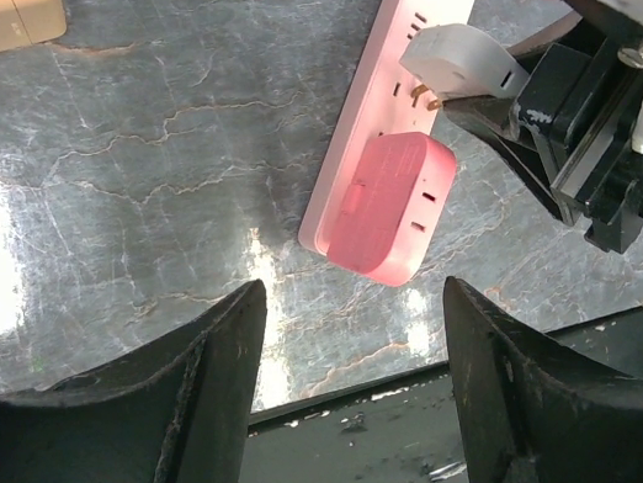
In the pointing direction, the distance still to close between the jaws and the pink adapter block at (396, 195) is 5.9 cm.
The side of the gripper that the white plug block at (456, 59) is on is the right.
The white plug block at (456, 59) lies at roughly 18.4 cm from the camera.
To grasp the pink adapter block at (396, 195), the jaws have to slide right.
